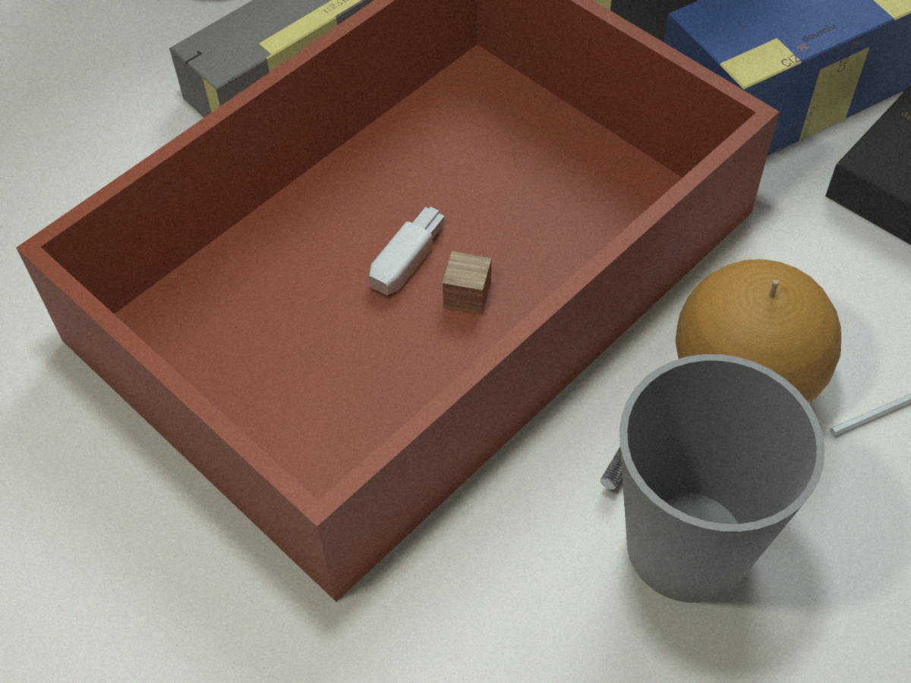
<question>How much is the distance from the plug @ (405, 252) to the point at (125, 515)? In mm, please. Format: JSON</question>
<answer>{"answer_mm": 186}</answer>
<question>What distance separates the plug @ (405, 252) from the camera? In mm, please. Format: JSON</question>
<answer>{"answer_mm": 629}</answer>
<question>need distance the cup @ (713, 470) to the block @ (467, 282)
In mm, please. Format: JSON</question>
<answer>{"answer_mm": 150}</answer>
<question>Is it more than 1100 millimetres from the camera to the point at (242, 470)? Format: JSON</question>
<answer>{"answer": false}</answer>
<question>How far off is the cup @ (713, 470) from whoever took this picture? In mm, please. Format: JSON</question>
<answer>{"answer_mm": 550}</answer>
<question>What's the distance between the point at (451, 265) and the point at (242, 470)? In mm, please. Format: JSON</question>
<answer>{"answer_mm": 161}</answer>
<question>Which is farther away in this picture, the point at (737, 454) or the point at (267, 14)? Format: JSON</question>
<answer>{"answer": "point at (267, 14)"}</answer>
